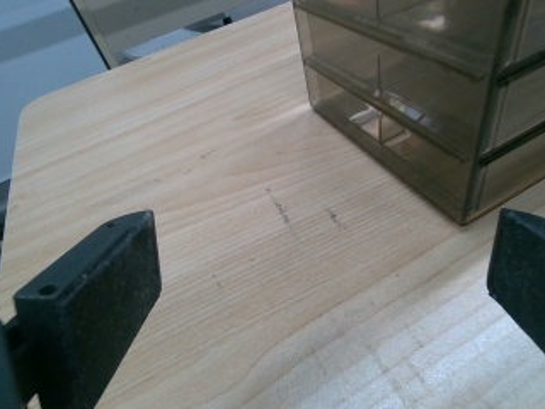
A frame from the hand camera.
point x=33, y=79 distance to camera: 111.3 cm
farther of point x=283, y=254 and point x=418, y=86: Point x=283, y=254
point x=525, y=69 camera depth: 11.4 cm
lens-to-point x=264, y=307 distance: 15.4 cm
